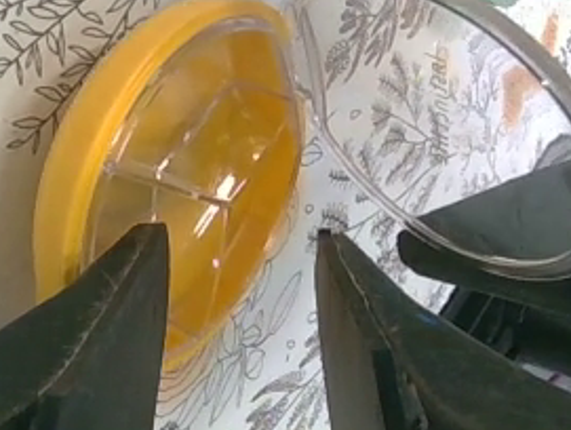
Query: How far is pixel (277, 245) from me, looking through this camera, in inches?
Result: approx. 8.8 in
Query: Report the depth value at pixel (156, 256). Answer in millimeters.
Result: approx. 134 mm
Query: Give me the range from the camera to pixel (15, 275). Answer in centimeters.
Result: approx. 14.4 cm
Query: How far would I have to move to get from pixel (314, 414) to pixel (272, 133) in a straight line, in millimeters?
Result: approx. 129 mm
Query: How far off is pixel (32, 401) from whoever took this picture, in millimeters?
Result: approx. 74 mm
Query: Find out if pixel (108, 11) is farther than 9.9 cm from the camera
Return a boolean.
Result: true
